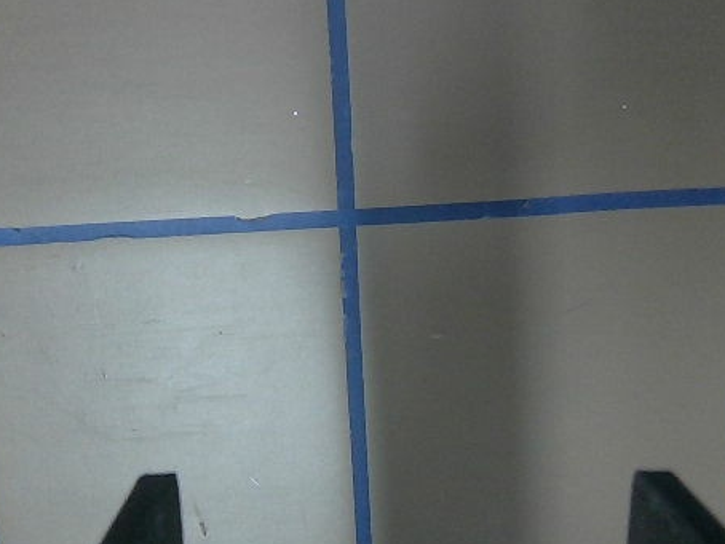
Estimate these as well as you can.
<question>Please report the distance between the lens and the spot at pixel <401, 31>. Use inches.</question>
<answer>15.8 inches</answer>
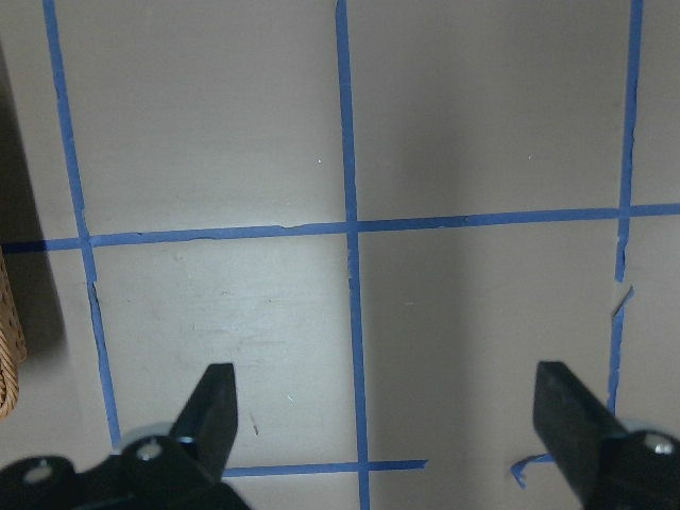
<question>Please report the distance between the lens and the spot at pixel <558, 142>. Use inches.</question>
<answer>16.4 inches</answer>
